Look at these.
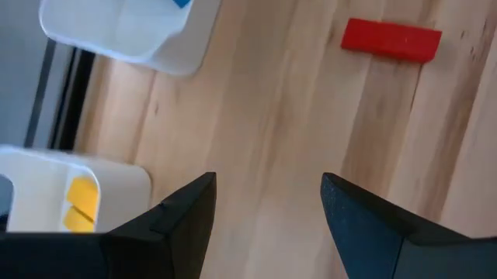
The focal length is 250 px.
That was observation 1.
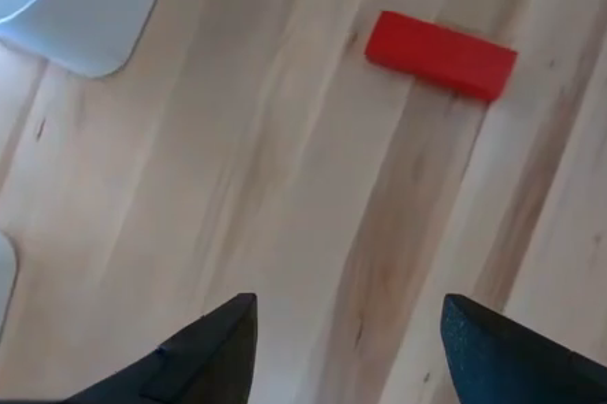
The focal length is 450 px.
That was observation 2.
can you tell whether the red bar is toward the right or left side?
right
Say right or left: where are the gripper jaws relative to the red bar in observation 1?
left
